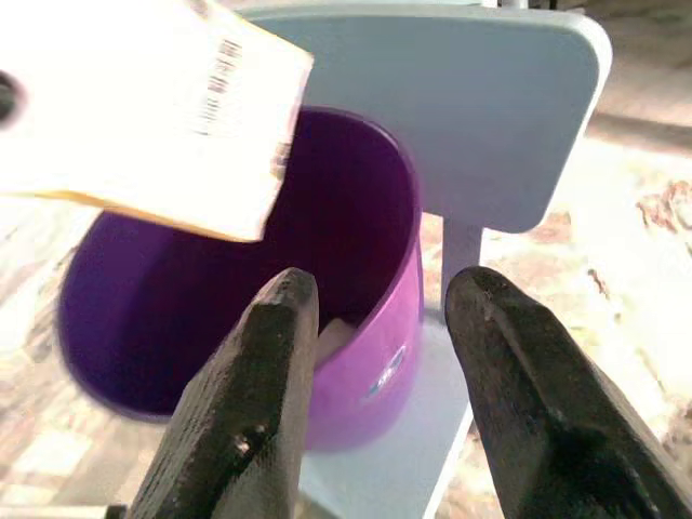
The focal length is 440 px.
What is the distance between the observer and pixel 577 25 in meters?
0.284

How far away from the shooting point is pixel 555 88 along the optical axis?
30.8cm

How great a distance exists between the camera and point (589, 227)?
36.86 inches

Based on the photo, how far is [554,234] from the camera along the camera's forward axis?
0.949m

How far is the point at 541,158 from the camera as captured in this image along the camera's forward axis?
34.7 cm

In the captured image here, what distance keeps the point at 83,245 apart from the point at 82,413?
2.690ft

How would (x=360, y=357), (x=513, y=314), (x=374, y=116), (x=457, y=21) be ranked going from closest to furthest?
(x=513, y=314) < (x=360, y=357) < (x=457, y=21) < (x=374, y=116)

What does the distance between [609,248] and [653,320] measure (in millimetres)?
168

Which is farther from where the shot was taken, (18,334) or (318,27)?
(18,334)

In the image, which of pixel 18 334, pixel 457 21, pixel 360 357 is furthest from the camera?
pixel 18 334

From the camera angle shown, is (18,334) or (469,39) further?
(18,334)

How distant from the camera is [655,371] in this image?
2.477ft

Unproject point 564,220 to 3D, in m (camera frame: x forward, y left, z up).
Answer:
(0.961, -0.482, 0.078)

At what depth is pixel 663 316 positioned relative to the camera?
2.627 ft

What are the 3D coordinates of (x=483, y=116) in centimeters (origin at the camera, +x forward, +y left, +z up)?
(35.2, -11.1, 11.2)

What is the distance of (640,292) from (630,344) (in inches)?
4.42

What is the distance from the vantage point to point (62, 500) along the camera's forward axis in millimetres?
894

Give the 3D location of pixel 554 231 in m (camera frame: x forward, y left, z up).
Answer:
(0.951, -0.453, 0.051)

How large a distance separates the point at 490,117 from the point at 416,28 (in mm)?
89

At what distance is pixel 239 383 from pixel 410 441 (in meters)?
0.495

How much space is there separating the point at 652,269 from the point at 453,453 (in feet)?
2.063

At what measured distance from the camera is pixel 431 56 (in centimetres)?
34.4

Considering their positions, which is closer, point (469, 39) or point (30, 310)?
point (469, 39)
